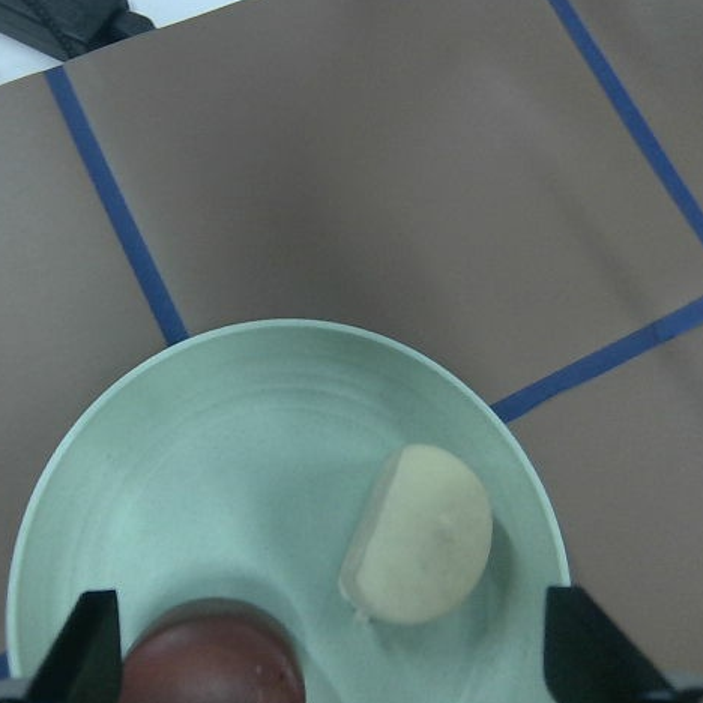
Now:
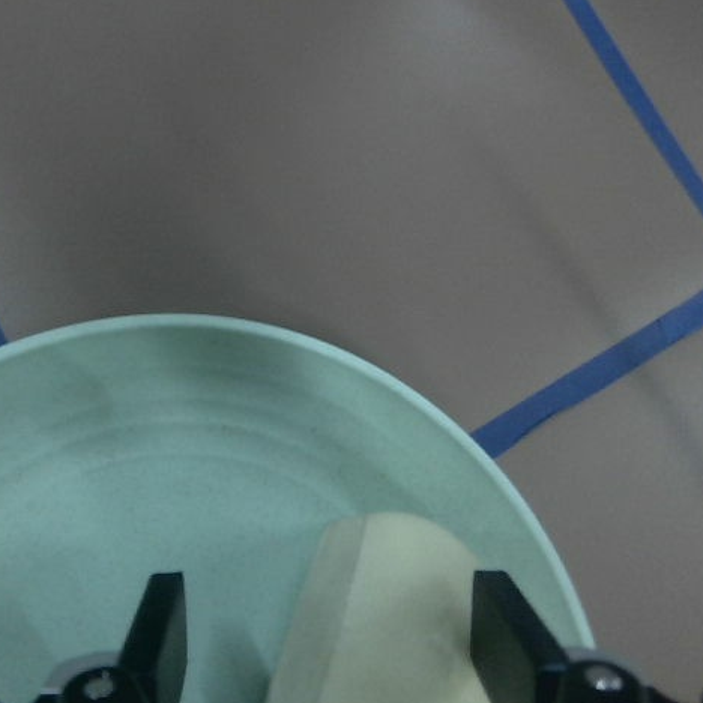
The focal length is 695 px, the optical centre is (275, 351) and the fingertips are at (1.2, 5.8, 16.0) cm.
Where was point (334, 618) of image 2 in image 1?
[385, 507]
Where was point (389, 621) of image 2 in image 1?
[419, 510]
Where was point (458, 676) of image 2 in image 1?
[456, 543]
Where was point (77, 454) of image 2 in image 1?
[231, 405]
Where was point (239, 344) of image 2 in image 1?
[335, 340]
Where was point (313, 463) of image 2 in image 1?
[380, 417]
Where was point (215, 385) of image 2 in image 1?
[318, 365]
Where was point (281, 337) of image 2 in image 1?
[364, 335]
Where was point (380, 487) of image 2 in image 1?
[424, 434]
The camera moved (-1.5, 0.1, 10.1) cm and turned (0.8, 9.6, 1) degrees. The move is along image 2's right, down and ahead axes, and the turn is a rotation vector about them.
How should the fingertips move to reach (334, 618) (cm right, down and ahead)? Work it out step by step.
Same point in image 1: (385, 507)
Lens distortion: small
Without the rotation = (385, 507) rotated by (-0.8, -9.6, -1) degrees = (271, 514)
Disparity in y = 514 − 618 = -104 px
Pixels from centre = 514 − 351 = 163 px
Depth = (focal length × move down − pixels from centre × move ahead) / disparity = (695 × 0.1 − 163 × 10.1) / (-104) = (69.5 − 1646.3) / (-104) = -1576.8 / (-104) = 15.2 cm
Right of the camera = (x − centre x) × depth / focal length = (334 − 275) × 15.2 / 695 = 1.3 cm
Down from the camera = (y − centre y) × depth / focal length = (618 − 351) × 15.2 / 695 = 5.8 cm
From the fingertips = (right, down, depth) − fingertips = (1.3, 5.8, 15.2) − (1.2, 5.8, 16.0) = (0.1, 0.0, -0.8) cm
Would closing now pinch that exact spot? yes
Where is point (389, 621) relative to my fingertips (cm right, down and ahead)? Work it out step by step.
Same point in image 1: (419, 510)
Lens distortion: small
Without the rotation = (419, 510) rotated by (-0.8, -9.6, -1) degrees = (304, 515)
Disparity in y = 515 − 621 = -106 px
Pixels from centre = 515 − 351 = 164 px
Depth = (focal length × move down − pixels from centre × move ahead) / disparity = (695 × 0.1 − 164 × 10.1) / (-106) = (69.5 − 1656.4) / (-106) = -1586.9 / (-106) = 15.0 cm
Right of the camera = (x − centre x) × depth / focal length = (389 − 275) × 15.0 / 695 = 2.5 cm
Down from the camera = (y − centre y) × depth / focal length = (621 − 351) × 15.0 / 695 = 5.8 cm
From the fingertips = (right, down, depth) − fingertips = (2.5, 5.8, 15.0) − (1.2, 5.8, 16.0) = (1.3, 0.0, -1.0) cm
Would closing now pinch that exact spot? yes
